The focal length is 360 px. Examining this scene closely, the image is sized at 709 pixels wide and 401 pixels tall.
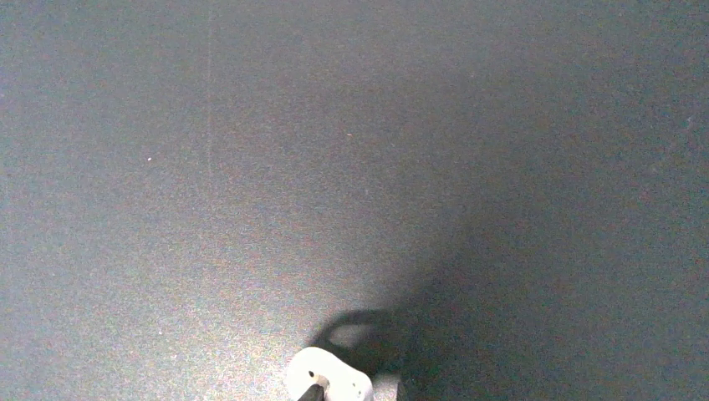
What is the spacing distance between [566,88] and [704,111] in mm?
33

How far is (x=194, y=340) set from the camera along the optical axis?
0.423 ft

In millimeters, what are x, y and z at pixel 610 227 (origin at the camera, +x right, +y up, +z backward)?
(72, -7, -99)

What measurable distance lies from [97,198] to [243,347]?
8.2 cm

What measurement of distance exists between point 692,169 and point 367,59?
9.5 centimetres

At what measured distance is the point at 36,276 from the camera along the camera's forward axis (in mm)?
147

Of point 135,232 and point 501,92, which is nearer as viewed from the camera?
point 501,92

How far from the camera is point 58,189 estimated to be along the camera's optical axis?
145 millimetres

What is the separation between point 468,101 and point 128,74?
0.125m

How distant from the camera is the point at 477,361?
0.349 feet

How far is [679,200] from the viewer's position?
0.095 metres

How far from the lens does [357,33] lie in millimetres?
116

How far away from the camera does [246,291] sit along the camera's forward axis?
0.408 feet

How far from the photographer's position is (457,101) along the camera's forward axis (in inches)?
4.27

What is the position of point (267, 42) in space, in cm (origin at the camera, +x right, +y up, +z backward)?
(-2.8, 5.5, -12.4)

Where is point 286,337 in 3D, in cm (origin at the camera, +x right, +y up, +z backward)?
(-2.1, -4.5, -12.1)

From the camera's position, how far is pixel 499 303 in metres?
0.105

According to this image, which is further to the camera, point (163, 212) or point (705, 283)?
point (163, 212)

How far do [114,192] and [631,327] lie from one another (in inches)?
6.94

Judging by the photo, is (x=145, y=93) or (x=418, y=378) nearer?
(x=418, y=378)
